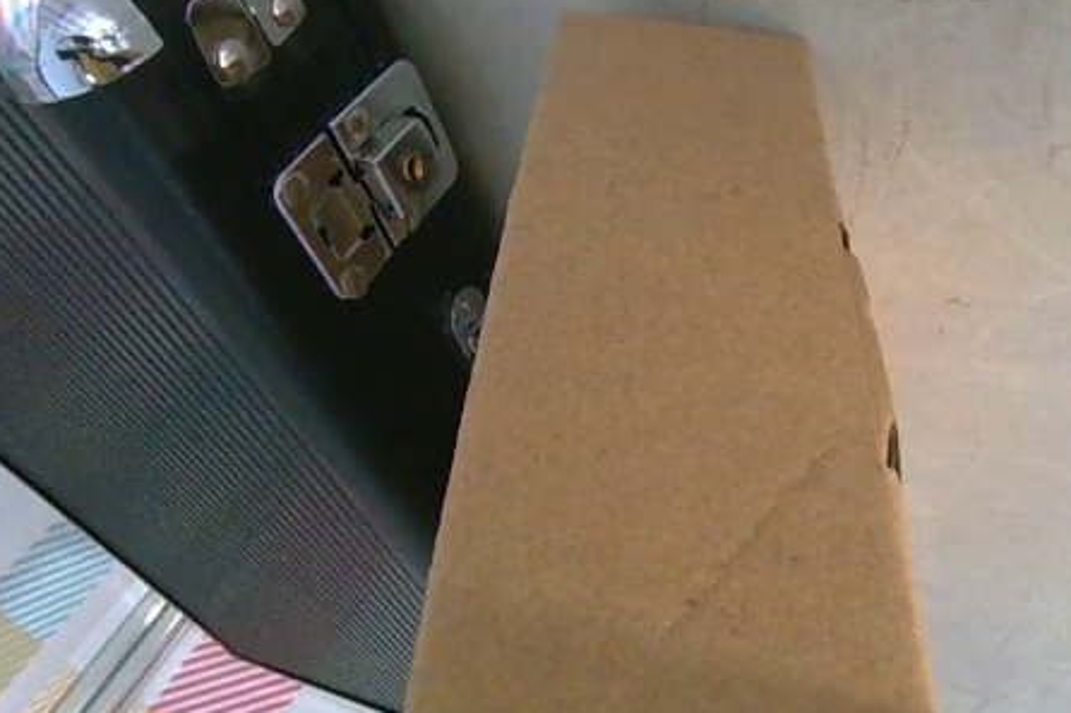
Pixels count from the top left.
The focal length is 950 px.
**Quick check: width of the chrome latch at pixel [354, 195]? (Unit: centimeters) Return JSON.**
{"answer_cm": 2.4}

**Quick check: how far is the black case at pixel [145, 325] from the chrome latch at pixel [354, 195]? (Unit: centimeters) Return JSON.**
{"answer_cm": 4.9}

